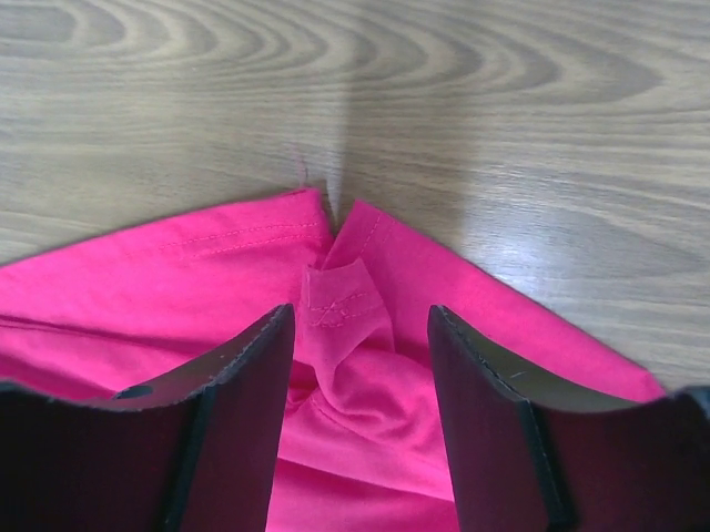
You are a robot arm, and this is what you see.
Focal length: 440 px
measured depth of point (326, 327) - 179 mm
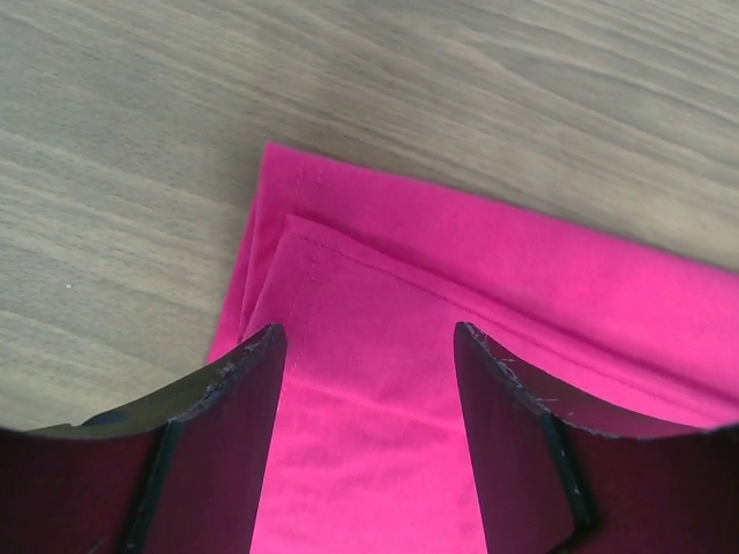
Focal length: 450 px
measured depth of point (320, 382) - 174 mm
